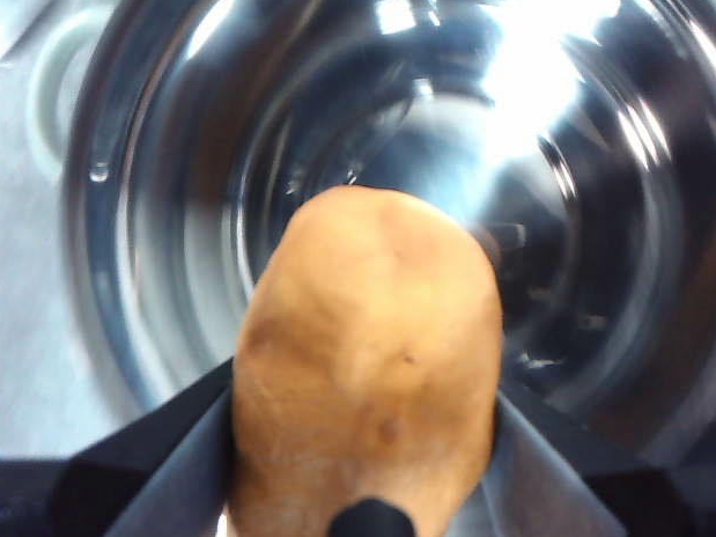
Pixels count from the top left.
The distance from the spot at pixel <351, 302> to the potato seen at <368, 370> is 1.1 centimetres.
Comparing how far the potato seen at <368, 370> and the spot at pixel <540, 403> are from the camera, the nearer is the potato seen at <368, 370>.
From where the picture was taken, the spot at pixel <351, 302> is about 8.6 centimetres away.
